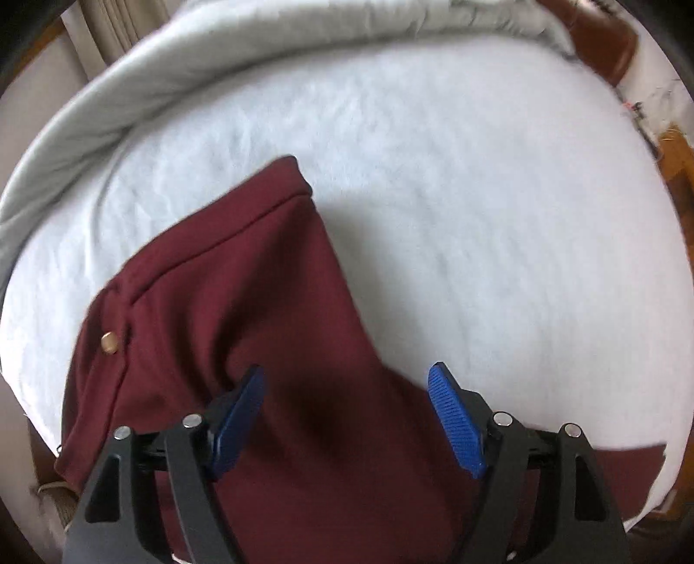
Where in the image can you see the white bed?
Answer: 456,195
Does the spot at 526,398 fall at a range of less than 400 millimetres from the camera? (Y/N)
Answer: Y
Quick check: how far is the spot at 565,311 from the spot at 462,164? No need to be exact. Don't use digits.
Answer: one hundred seventy-five millimetres
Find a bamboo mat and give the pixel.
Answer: can't see any bamboo mat
